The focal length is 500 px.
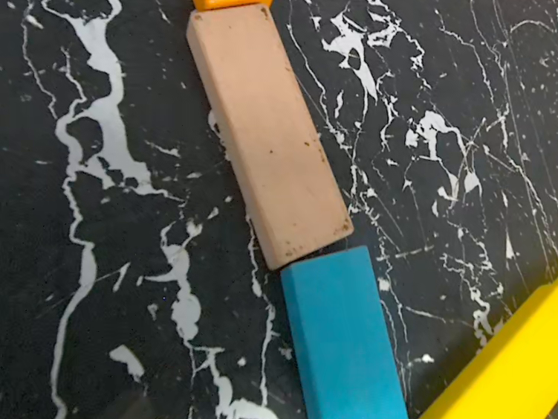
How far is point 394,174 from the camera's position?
20.6cm

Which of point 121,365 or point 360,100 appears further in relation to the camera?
point 360,100

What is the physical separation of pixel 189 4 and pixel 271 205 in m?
0.08

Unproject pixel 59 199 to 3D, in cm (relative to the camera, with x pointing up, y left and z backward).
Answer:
(0.5, 6.4, -17.6)

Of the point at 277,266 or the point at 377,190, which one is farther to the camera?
the point at 377,190

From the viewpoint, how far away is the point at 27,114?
0.586 feet

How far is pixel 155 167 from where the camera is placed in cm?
18.5

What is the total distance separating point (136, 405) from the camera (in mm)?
100

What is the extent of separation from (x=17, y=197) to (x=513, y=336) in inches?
6.89

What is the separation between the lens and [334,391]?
16.7 cm

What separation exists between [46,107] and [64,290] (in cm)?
5.5

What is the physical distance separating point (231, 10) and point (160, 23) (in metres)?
0.03

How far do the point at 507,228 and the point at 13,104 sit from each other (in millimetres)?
192

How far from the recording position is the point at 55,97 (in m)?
0.18

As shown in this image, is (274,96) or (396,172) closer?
(274,96)

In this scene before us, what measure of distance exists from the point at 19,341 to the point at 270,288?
7.0cm

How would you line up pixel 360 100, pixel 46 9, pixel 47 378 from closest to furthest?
1. pixel 47 378
2. pixel 46 9
3. pixel 360 100

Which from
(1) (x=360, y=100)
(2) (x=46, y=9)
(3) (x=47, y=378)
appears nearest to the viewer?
(3) (x=47, y=378)

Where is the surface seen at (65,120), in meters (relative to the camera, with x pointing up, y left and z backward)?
(0.029, 0.066, -0.181)

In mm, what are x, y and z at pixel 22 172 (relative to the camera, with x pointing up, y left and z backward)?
(13, 75, -175)

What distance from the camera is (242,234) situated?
18.7cm

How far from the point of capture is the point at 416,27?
225 mm

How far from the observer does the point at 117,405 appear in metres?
0.10
